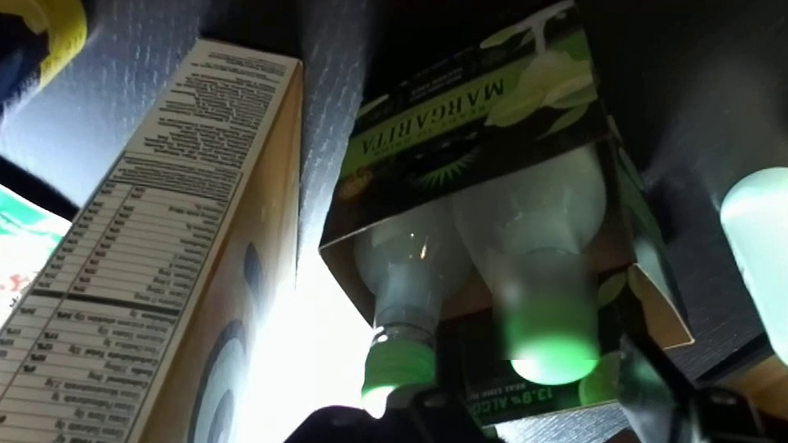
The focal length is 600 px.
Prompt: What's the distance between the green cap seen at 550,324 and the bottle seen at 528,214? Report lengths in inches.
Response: 1.7 in

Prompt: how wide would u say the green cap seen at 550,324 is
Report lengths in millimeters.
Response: 25 mm

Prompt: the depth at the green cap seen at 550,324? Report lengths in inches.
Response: 6.5 in

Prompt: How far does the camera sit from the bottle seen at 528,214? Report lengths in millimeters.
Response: 194 mm

